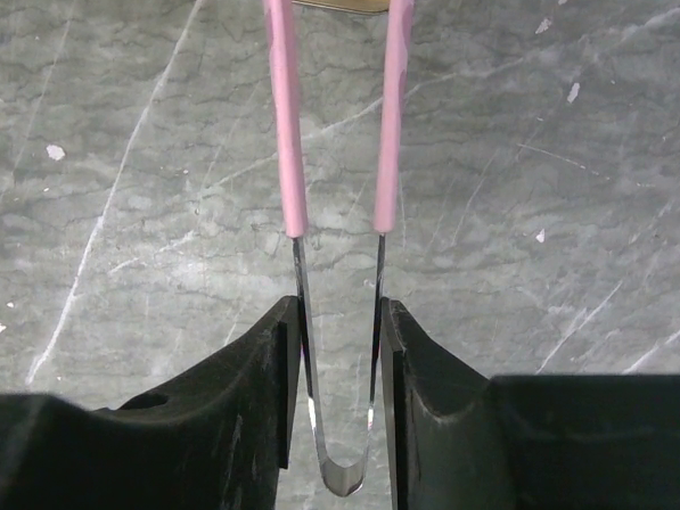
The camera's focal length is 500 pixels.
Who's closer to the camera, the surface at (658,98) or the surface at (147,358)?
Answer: surface at (658,98)
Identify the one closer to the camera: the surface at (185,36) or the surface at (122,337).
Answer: surface at (185,36)
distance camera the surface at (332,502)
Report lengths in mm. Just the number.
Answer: 289
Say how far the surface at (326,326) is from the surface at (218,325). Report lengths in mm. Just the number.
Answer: 53
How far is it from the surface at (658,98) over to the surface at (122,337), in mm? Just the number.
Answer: 276
